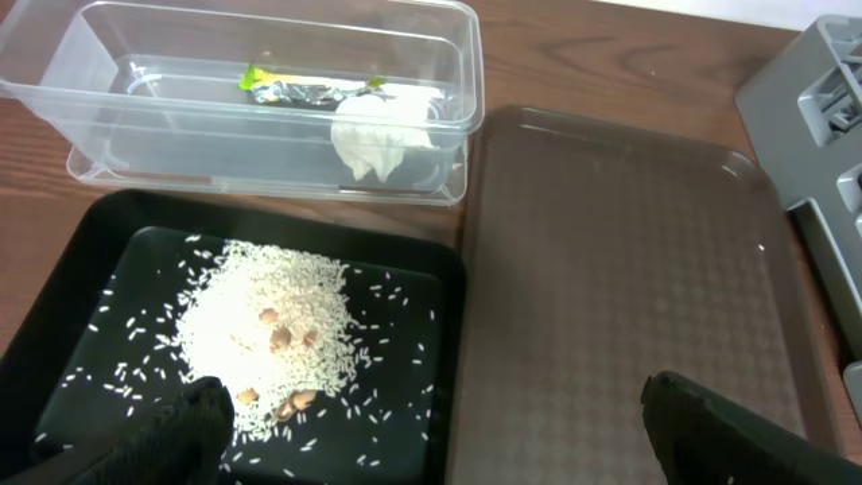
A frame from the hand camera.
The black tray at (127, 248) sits 13.2 inches from the gripper's fingertips.
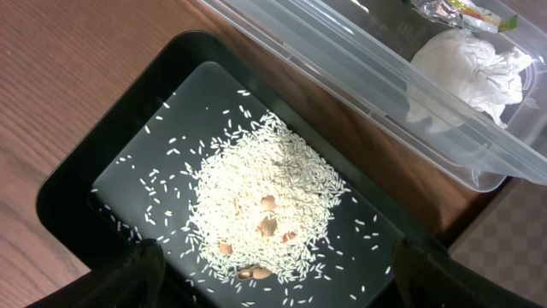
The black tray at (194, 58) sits 7.4 inches from the gripper's fingertips.
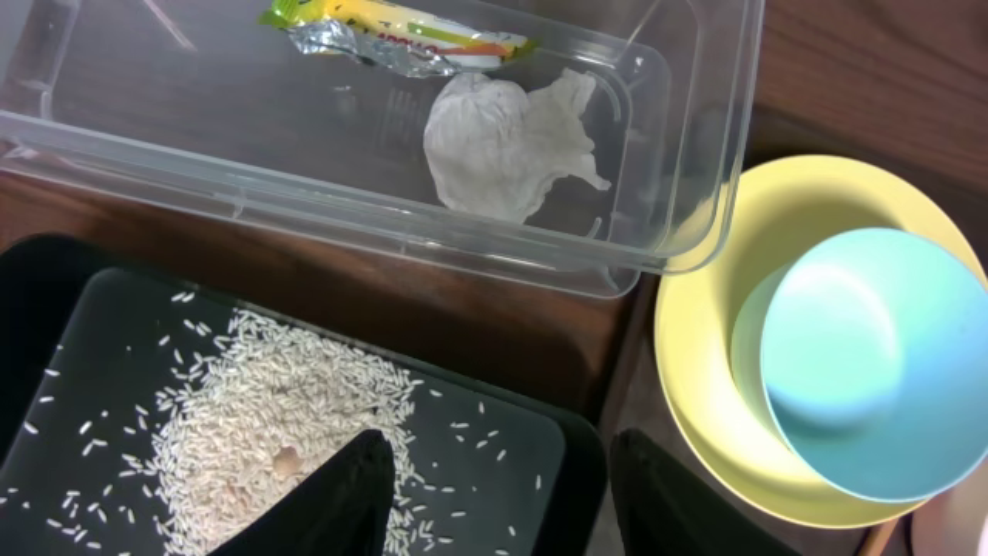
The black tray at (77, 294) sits 9.9 inches from the gripper's fingertips.
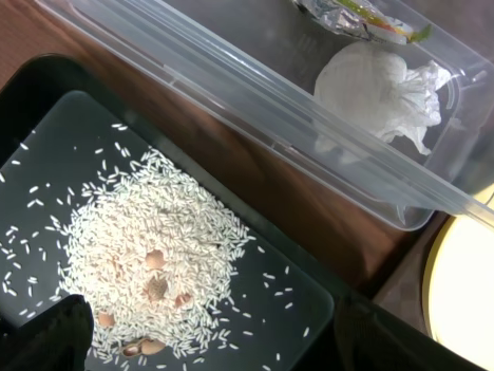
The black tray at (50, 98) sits 8.0 inches from the gripper's fingertips.
